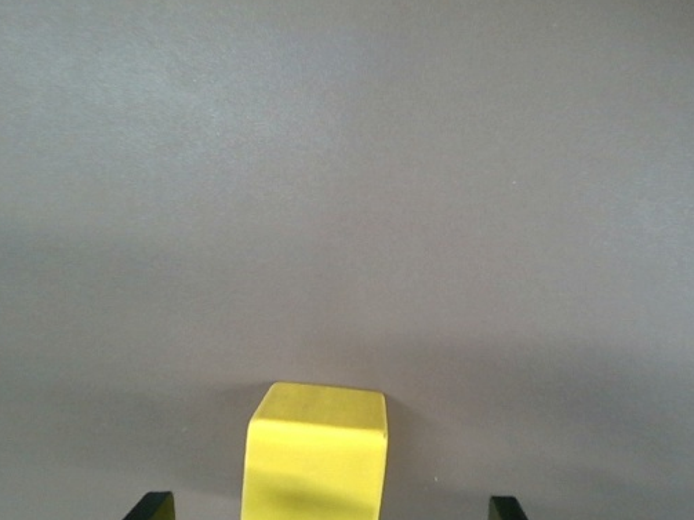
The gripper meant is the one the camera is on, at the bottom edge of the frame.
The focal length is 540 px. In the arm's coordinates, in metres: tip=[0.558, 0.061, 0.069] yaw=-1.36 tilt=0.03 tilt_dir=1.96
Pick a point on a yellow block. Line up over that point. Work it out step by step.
Yellow block: at (318, 437)
Where the gripper would land: (341, 480)
Gap right in the image ≈ -0.008 m
Gap up in the image ≈ 0.014 m
Image right, in the arm's axes = (cos(yaw), sin(yaw)) = (cos(-1.36), sin(-1.36)) = (0.209, -0.978)
Image up, in the arm's axes = (-sin(yaw), cos(yaw)) = (0.978, 0.209)
Move = gap right × image right + gap up × image up = -0.008 × (0.209, -0.978) + 0.014 × (0.978, 0.209) = (0.012, 0.011) m
Goal = tip + move = (0.558, 0.061) + (0.012, 0.011) = (0.570, 0.072) m
Length of the move = √(0.012² + 0.011²) = 0.016 m
Lined up before moving (within 0.02 m)? 0.016 < 0.02, so yes
